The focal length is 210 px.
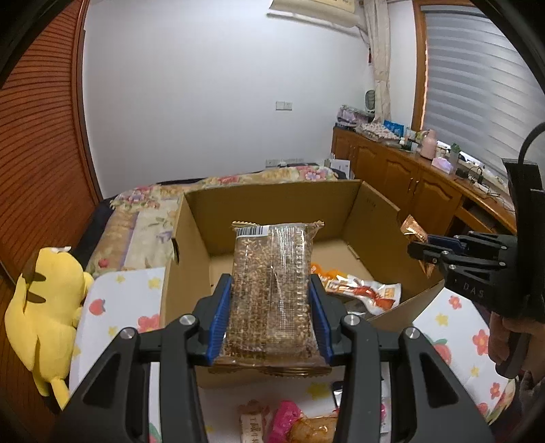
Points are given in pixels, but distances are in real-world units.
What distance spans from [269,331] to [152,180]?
2142mm

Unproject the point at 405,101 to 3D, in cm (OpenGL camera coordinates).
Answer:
(127.7, 117.4, -140.7)

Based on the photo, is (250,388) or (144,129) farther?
(144,129)

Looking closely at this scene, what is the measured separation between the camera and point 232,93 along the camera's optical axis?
1593 mm

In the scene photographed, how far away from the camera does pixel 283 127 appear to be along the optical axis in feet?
6.314

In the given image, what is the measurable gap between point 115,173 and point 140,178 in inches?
11.13

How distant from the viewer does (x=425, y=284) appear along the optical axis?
0.710ft

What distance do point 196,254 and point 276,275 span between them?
19.3cm

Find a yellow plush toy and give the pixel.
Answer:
(44, 307)

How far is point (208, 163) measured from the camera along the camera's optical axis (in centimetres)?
191.2

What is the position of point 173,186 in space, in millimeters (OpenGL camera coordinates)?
(-594, 243, -1168)

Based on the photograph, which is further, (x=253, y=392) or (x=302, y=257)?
(x=253, y=392)

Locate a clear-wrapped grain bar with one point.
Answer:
(273, 279)

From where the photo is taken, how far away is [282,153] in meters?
2.085

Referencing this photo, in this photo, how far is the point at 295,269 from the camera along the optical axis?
0.110 metres

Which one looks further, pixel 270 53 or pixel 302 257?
pixel 270 53

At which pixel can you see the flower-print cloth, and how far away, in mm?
[129, 300], 260 mm

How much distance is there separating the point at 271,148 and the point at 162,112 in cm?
113.8

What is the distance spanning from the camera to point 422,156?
1.282m

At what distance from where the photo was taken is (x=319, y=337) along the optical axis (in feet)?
0.259
